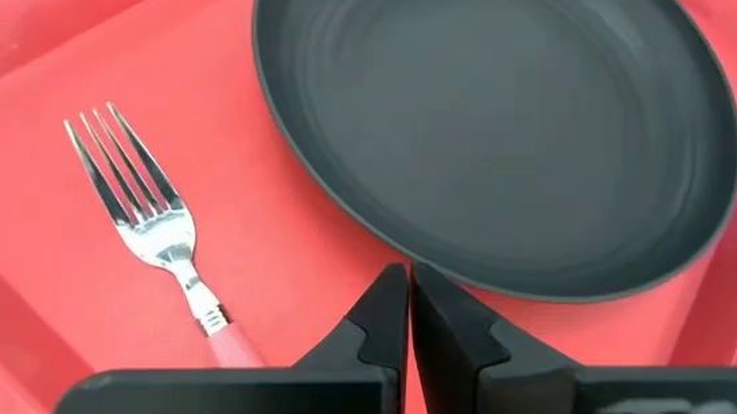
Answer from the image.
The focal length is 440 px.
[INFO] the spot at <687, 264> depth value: 18.0 cm
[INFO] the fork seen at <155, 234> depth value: 17.7 cm
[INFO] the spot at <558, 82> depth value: 24.8 cm
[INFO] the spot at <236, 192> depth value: 19.2 cm
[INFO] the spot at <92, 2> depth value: 20.7 cm
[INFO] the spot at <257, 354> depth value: 16.8 cm
